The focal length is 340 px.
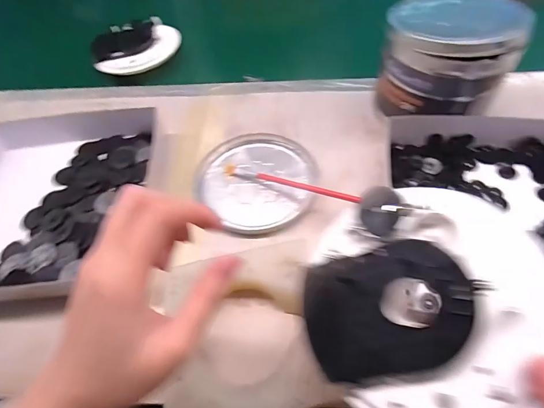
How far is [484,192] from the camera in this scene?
339mm

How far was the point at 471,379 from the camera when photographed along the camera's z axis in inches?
6.21

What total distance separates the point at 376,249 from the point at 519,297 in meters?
0.07

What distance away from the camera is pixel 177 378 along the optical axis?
0.783 feet

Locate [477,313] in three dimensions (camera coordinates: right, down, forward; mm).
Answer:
(99, 53, 163)

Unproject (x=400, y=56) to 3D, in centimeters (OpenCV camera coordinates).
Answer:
(12.8, -14.7, 33.6)

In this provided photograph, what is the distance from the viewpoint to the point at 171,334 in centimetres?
15.8

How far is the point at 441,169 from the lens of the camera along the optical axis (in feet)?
1.15

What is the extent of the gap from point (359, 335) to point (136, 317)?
11.3cm

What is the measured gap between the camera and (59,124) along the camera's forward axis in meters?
0.49

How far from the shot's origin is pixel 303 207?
34.2cm

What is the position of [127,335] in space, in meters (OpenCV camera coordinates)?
(-0.063, 0.058, 0.148)

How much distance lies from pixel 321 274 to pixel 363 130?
251mm

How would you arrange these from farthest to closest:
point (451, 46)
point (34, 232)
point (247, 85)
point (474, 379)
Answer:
1. point (247, 85)
2. point (34, 232)
3. point (451, 46)
4. point (474, 379)

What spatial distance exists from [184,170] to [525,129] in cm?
36.4

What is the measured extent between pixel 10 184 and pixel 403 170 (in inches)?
18.42

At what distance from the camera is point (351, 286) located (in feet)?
0.63

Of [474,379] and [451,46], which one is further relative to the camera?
[451,46]

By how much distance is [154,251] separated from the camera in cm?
15.3

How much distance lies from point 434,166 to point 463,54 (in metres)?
0.11

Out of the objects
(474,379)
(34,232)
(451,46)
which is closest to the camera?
(474,379)

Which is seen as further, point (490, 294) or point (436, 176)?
point (436, 176)
